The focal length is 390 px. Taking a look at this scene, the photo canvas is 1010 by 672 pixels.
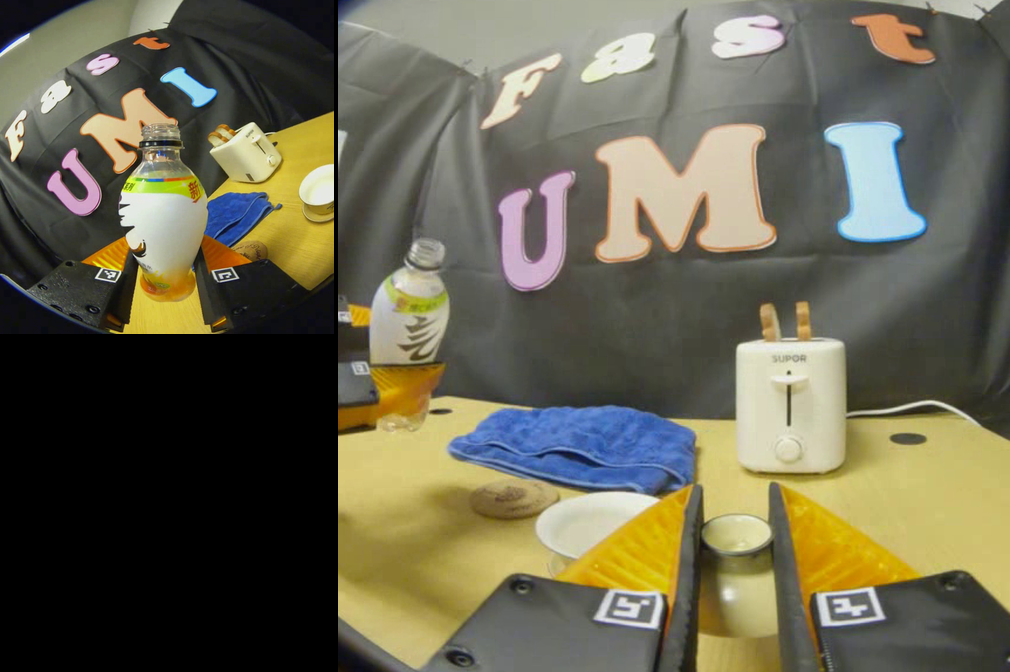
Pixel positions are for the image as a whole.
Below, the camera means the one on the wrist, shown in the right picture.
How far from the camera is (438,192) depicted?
99.8 centimetres

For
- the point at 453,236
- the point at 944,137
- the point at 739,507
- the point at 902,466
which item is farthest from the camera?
the point at 453,236

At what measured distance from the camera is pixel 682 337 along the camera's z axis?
0.799 metres

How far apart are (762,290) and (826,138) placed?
42.6 centimetres

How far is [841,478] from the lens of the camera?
362mm

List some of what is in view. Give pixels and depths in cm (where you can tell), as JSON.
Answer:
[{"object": "cup", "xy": [586, 521], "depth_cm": 20.8}, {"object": "white teacup lid", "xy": [736, 575], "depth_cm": 9.8}, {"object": "bottle", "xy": [411, 324]}, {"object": "blue cloth", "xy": [580, 443], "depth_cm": 42.0}, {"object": "round cork coaster", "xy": [513, 496], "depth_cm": 32.1}, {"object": "white toaster", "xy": [792, 401], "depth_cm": 38.7}]

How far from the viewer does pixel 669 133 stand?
76.5 cm

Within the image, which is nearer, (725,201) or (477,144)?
(725,201)

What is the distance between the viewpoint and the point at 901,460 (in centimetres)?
38.1

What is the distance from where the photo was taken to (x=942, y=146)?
580mm

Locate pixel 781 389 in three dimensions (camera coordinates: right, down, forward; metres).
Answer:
(0.118, 0.069, 0.394)

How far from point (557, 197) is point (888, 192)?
0.788 meters

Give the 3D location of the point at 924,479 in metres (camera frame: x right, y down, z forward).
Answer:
(0.266, 0.182, 0.313)

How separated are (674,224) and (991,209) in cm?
71.3

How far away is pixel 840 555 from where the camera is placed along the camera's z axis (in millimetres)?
81

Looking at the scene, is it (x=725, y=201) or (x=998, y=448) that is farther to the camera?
(x=725, y=201)

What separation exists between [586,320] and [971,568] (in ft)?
2.811

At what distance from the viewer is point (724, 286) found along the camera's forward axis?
75.9 centimetres
